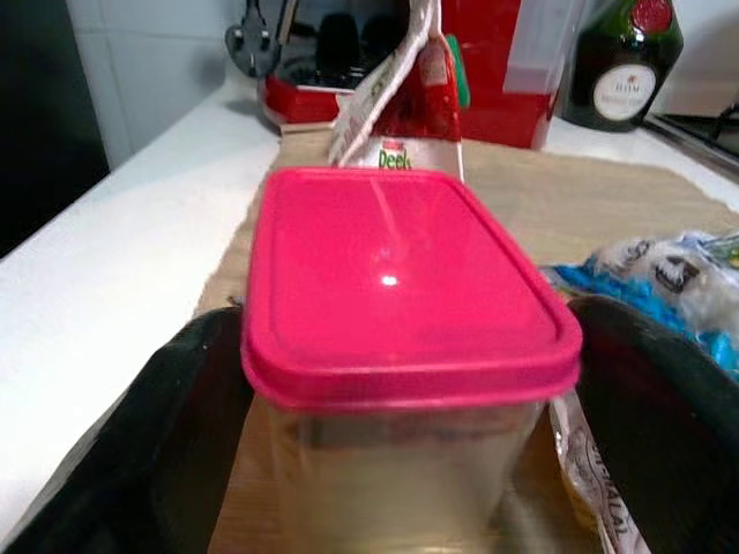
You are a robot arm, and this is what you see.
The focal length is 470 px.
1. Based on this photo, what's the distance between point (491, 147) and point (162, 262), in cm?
~27.9 centimetres.
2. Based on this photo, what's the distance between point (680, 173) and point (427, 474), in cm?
~41.8 centimetres.
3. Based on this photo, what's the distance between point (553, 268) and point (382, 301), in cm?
~11.4 centimetres.
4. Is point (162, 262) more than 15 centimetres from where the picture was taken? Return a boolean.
True
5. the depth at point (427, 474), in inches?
~3.8 inches.
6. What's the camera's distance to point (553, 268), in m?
~0.179 metres.
